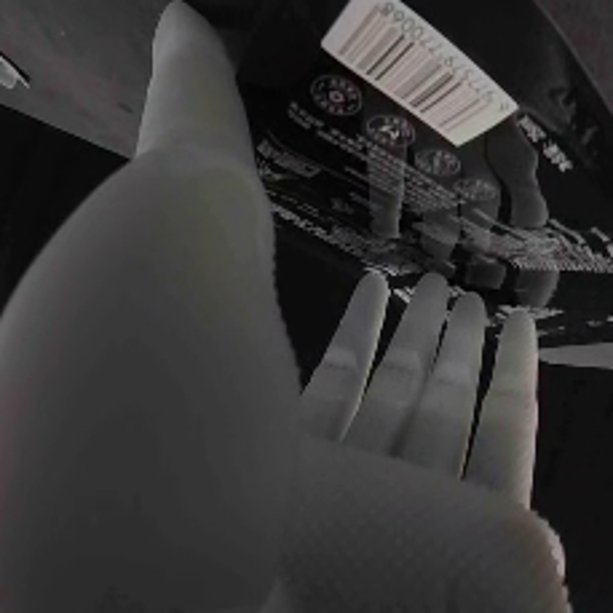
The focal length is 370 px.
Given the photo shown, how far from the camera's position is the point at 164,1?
94mm

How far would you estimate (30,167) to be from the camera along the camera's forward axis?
67.3 cm

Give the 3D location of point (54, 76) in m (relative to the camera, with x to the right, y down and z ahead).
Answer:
(-0.172, -0.127, 0.190)

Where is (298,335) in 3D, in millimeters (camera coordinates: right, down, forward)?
(-14, 41, 633)

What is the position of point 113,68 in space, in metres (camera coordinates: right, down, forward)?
(-0.097, -0.098, 0.152)

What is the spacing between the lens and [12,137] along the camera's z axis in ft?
2.218

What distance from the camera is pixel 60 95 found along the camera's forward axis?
0.225 metres

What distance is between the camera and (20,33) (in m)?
0.143

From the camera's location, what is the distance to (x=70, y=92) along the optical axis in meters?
0.209

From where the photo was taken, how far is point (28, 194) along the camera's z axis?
669 millimetres

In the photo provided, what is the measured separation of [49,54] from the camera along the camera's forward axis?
159mm

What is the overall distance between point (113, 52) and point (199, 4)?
0.076 m

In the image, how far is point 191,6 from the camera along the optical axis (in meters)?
0.093

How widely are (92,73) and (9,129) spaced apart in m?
0.852
